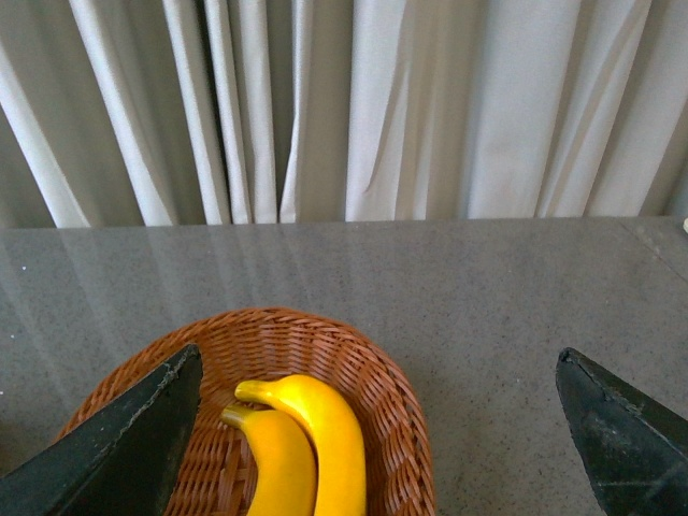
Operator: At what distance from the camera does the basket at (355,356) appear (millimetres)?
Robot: 341 millimetres
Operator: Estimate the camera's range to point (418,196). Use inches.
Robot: 25.0 inches
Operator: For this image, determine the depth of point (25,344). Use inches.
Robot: 17.6 inches
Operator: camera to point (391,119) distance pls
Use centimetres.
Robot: 54.8 centimetres
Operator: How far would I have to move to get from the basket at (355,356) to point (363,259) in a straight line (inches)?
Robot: 9.6 inches
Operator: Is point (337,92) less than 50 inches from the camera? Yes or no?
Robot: Yes
